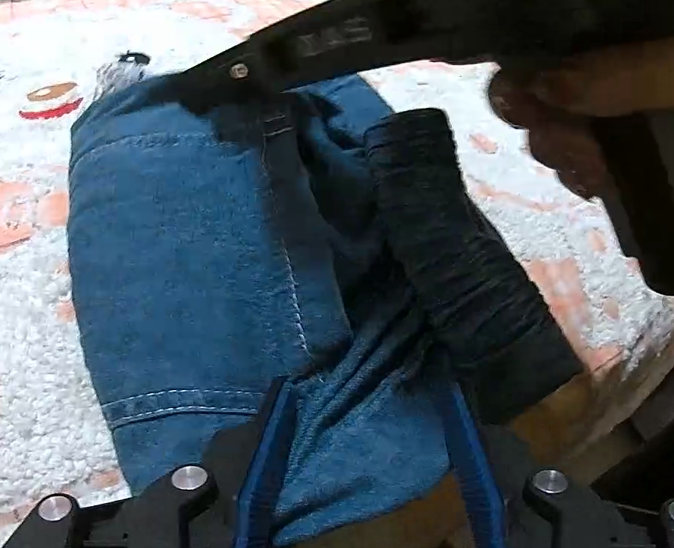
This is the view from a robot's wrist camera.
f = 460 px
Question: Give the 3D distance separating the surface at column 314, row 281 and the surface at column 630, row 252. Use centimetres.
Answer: About 10.3 cm, straight-line.

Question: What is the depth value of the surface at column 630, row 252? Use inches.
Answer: The camera is 5.1 in from the surface at column 630, row 252.

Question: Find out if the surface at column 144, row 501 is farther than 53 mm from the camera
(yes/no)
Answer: Yes.

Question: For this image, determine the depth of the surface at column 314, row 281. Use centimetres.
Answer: I'd estimate 12.8 cm.

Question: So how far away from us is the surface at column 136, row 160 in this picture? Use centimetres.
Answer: Around 14.8 cm.

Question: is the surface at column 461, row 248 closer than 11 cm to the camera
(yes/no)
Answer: No.

